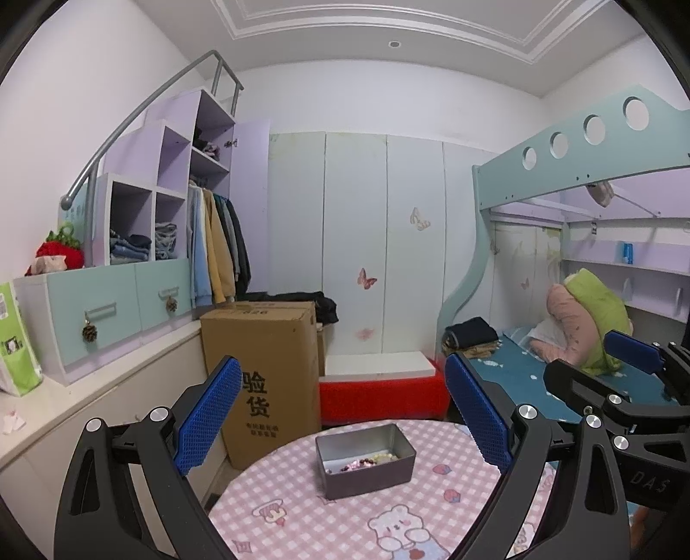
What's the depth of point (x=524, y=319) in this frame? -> Roughly 170.0 cm
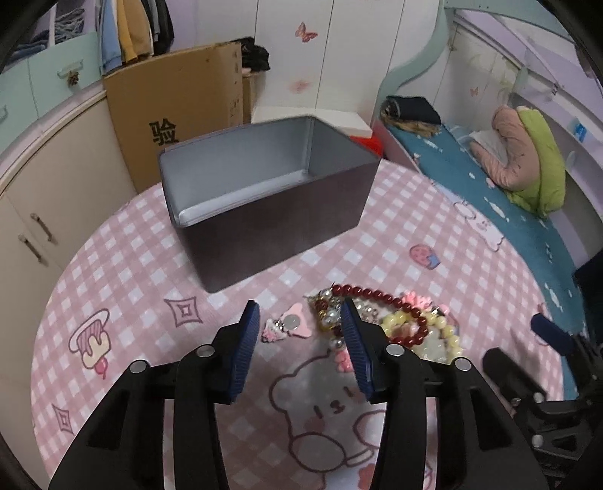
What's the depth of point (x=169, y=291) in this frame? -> Roughly 15.1 cm
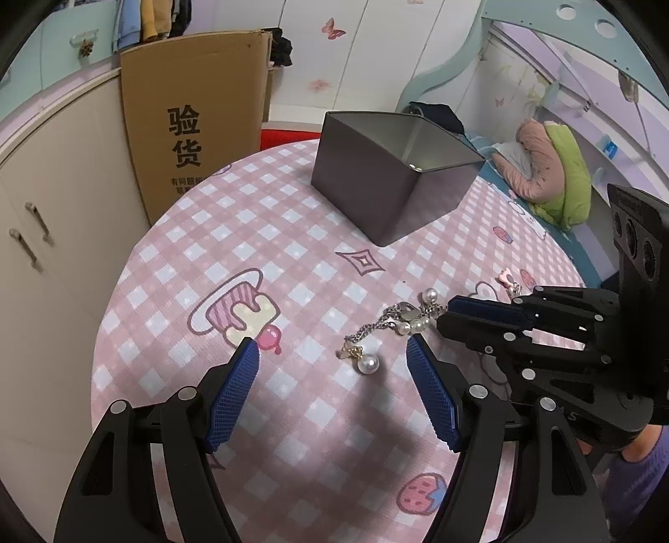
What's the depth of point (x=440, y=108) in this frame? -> Roughly 114.7 cm
